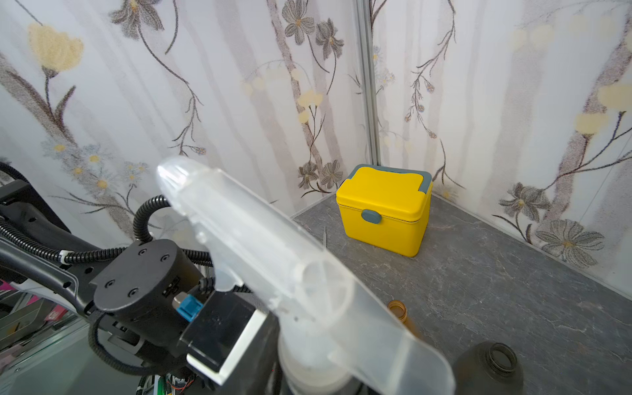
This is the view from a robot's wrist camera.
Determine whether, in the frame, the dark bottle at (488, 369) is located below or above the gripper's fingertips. below
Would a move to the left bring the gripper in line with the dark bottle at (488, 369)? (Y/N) N
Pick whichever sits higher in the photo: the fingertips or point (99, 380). the fingertips
